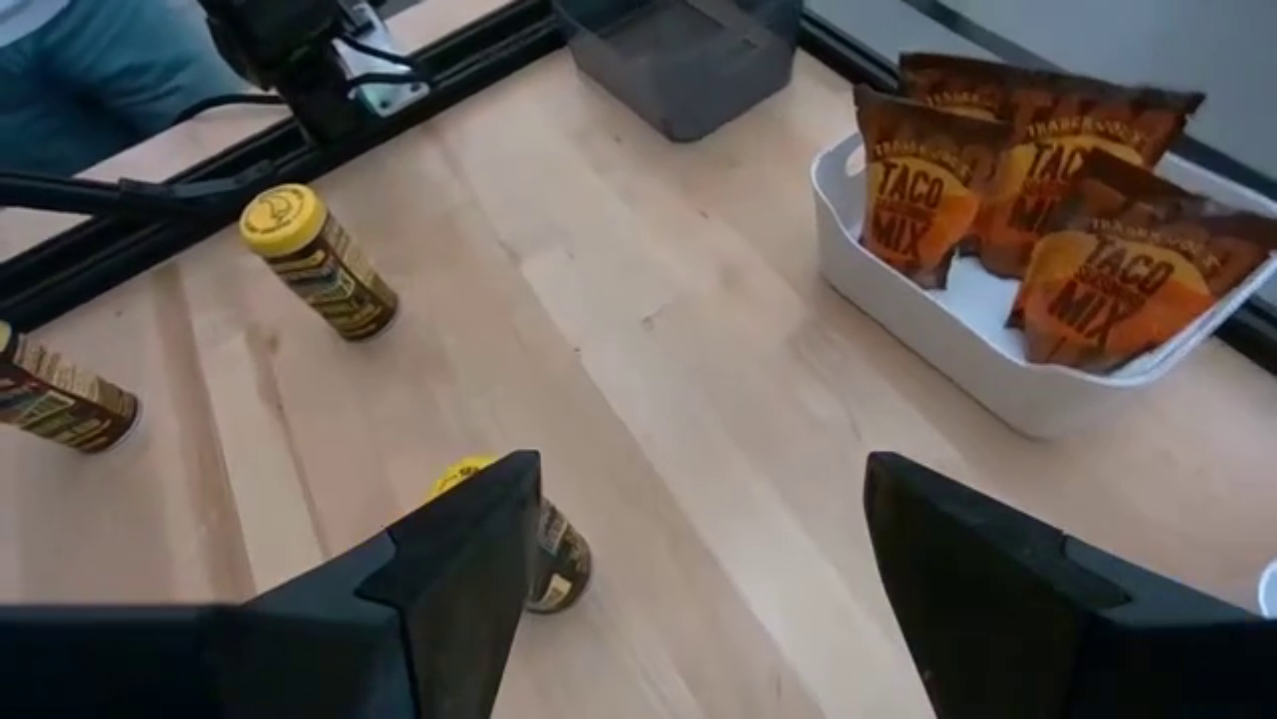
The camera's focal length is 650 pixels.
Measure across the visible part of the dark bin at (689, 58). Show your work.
Real size: about 17.5 cm
Edges: (583, 70), (791, 70)
Size in pixels = 791 - 583 = 208 px
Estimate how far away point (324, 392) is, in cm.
44.3
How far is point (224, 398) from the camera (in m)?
0.456
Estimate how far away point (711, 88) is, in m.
0.470
